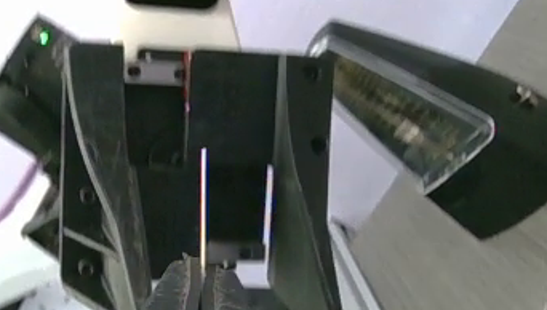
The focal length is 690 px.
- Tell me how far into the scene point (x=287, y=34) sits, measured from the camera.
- 769 mm
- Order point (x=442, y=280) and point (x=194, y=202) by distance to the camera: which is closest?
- Point (x=194, y=202)
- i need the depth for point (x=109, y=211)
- 239 mm
